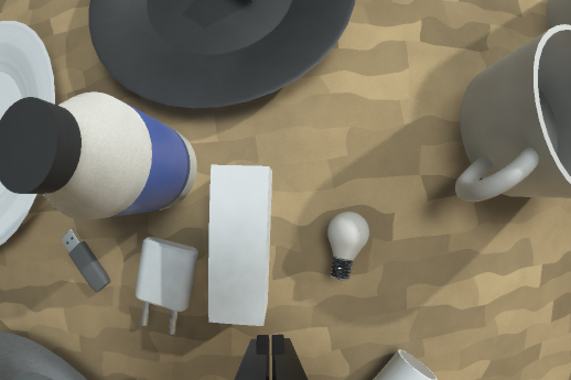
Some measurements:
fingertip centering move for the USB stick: left 0.120 m, up 0.019 m
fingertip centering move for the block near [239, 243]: left 0.015 m, up 0.039 m
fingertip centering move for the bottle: left 0.059 m, up 0.077 m
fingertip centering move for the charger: left 0.060 m, up 0.015 m
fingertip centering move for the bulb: right 0.040 m, up 0.038 m
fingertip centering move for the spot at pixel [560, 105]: right 0.205 m, up 0.127 m
